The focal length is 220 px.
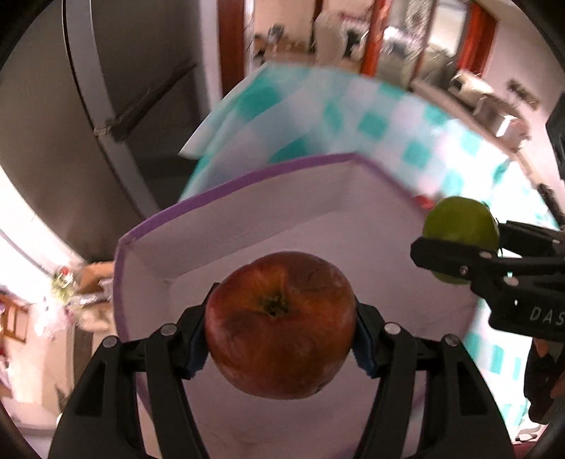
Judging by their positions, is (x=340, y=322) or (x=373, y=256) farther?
(x=373, y=256)

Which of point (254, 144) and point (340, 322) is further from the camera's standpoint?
point (254, 144)

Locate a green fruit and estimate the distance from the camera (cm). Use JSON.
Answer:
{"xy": [457, 221], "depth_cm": 10.5}

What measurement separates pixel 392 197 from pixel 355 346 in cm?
22.7

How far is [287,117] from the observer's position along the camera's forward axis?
25.0cm

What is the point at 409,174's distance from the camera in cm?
39.6

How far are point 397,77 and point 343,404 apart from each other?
186.7cm

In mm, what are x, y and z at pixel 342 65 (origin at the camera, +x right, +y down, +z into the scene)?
(617, -1697, 1666)

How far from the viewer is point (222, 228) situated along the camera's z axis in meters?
0.248

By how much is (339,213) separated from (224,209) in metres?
0.202

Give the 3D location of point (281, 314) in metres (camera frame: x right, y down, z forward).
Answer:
(0.000, 0.027, 0.068)

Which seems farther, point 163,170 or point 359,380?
point 163,170

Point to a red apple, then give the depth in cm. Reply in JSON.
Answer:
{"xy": [281, 323], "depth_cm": 6.4}

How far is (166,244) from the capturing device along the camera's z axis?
21.1 centimetres

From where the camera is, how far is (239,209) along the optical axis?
0.242 meters

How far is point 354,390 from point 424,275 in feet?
0.574

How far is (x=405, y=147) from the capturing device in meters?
0.386

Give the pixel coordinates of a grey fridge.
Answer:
[71, 106]

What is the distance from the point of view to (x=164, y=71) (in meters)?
0.428

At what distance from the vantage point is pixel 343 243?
1.063 ft
